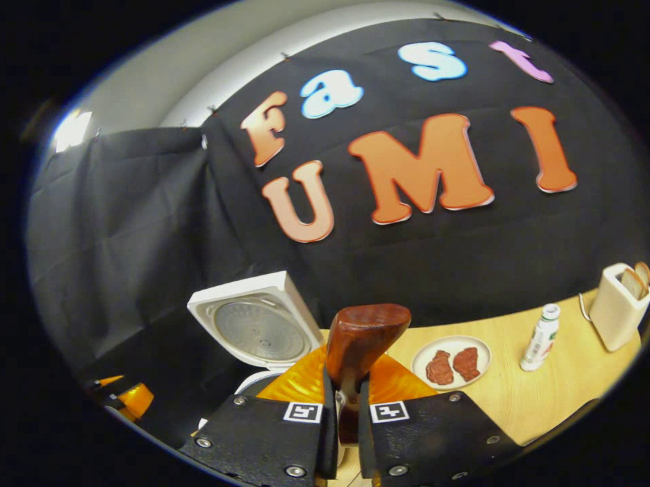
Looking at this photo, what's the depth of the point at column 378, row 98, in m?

It's 0.520 m away.

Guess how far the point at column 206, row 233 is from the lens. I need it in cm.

It's roughly 106.2 cm from the lens.

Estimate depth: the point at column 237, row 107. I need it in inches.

Close to 33.1 in.

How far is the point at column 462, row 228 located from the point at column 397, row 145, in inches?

~13.0 in

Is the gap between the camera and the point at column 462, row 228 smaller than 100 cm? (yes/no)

yes

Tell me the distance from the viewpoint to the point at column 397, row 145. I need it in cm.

The point at column 397, row 145 sits about 54.5 cm away.

